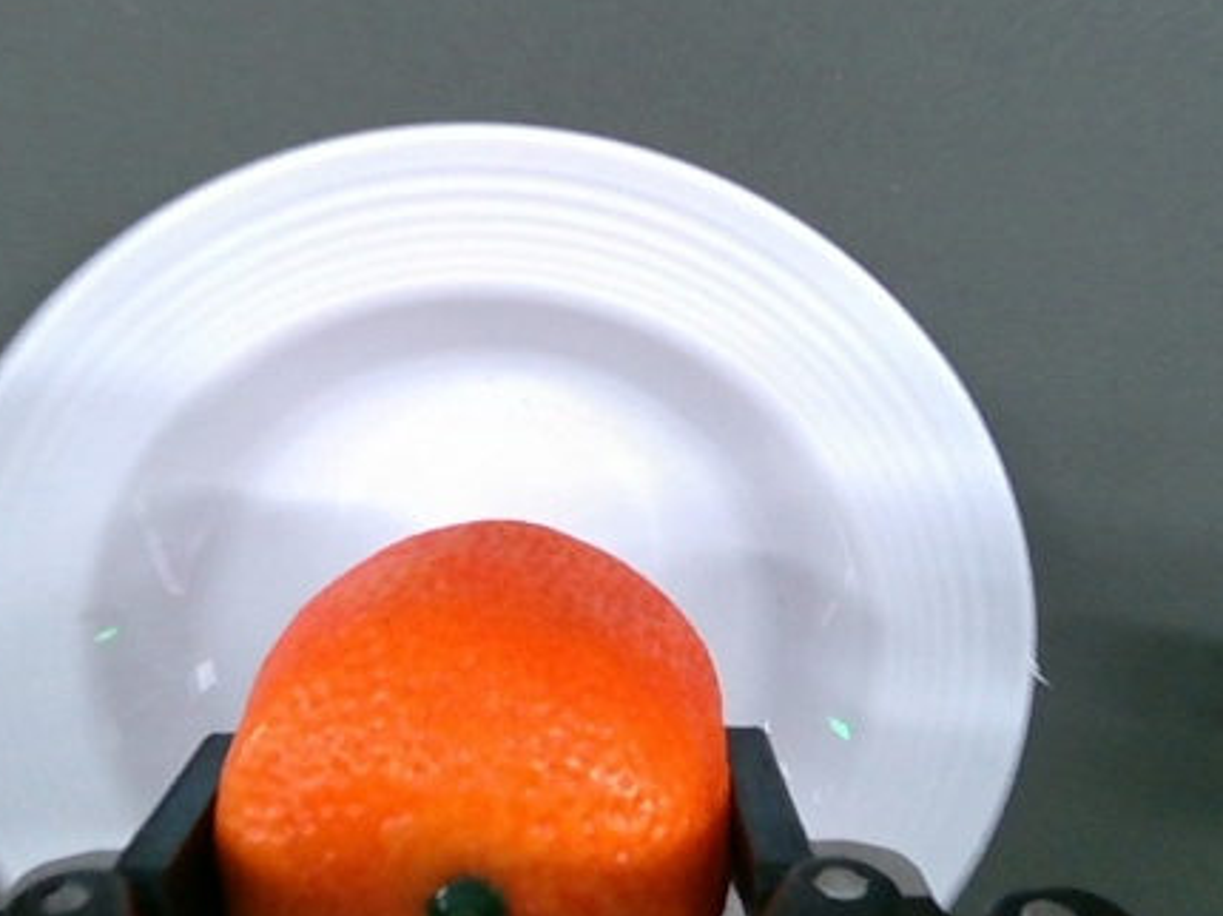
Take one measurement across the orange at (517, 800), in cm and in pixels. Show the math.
Physical size ≈ 6.1 cm
Edge pixels: (214, 800), (732, 800)
Apparent size = 732 - 214 = 518 px
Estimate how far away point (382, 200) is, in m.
0.210
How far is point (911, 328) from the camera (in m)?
0.215
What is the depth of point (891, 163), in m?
0.228
